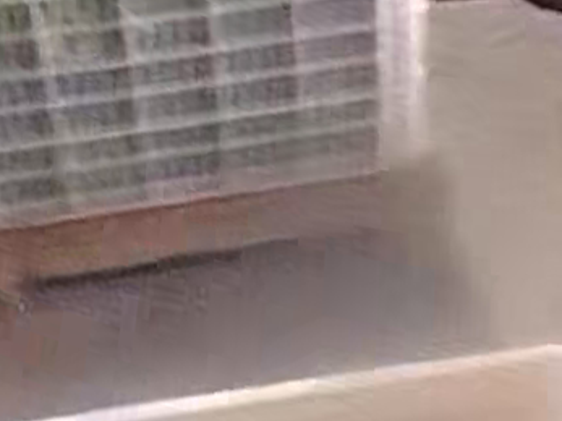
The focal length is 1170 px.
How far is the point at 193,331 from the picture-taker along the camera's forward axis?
4.040 feet

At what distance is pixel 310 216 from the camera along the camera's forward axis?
1.211 metres

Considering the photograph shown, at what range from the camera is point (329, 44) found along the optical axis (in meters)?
1.106

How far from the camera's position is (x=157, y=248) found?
1.198 metres

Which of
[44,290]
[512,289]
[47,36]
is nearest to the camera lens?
[47,36]

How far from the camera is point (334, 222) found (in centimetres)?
122.0

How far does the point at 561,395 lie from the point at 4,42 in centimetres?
59.2

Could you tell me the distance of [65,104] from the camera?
1.107 m

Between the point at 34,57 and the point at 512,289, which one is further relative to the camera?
the point at 512,289

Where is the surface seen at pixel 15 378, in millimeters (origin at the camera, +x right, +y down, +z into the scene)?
(-280, 177, 1238)

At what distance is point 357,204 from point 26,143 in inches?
13.50

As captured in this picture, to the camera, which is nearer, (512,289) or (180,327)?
(180,327)

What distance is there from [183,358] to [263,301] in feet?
0.338

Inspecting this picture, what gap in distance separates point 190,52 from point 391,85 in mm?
199

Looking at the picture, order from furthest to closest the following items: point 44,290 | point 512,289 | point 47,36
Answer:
point 512,289 → point 44,290 → point 47,36

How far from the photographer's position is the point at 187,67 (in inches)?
43.62

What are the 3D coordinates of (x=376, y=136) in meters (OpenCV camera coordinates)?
(0.096, -0.074, 1.171)

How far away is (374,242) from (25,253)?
1.174ft

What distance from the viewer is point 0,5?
105.4cm

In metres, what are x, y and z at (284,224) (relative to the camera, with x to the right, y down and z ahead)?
(0.003, 0.014, 1.214)

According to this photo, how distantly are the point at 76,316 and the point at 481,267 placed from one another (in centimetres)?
59.6

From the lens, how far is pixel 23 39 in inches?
42.22
